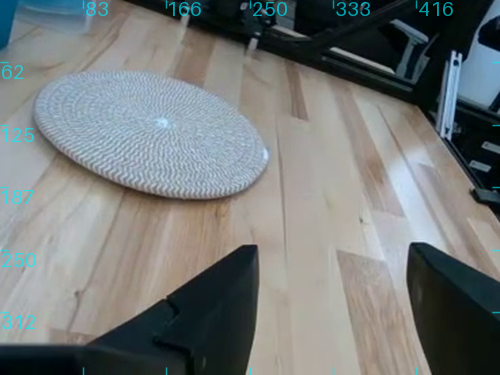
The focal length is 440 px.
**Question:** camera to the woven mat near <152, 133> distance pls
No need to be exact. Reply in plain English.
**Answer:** The woven mat near <152, 133> is at a depth of 38 cm.

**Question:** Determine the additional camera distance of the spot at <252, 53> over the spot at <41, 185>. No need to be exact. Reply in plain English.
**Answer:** The front-to-back separation from the spot at <41, 185> back to the spot at <252, 53> is 37 cm.

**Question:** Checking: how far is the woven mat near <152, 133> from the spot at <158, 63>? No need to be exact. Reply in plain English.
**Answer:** The Euclidean distance from the woven mat near <152, 133> to the spot at <158, 63> measures 18 cm.

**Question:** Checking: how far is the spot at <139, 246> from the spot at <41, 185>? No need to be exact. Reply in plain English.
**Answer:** Measured point to point, the spot at <139, 246> and the spot at <41, 185> are 8 cm apart.

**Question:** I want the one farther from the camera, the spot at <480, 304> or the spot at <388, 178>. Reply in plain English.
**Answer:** Of the two, the spot at <480, 304> and the spot at <388, 178>, the farther is the spot at <388, 178>.

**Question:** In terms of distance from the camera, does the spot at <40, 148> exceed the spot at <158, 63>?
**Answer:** no

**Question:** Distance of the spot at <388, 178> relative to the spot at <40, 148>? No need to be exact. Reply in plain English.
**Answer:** A string stretched from the spot at <40, 148> to the spot at <388, 178> would measure 34 cm.

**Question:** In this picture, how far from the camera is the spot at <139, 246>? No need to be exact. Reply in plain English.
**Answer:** The camera is separated from the spot at <139, 246> by 28 cm.

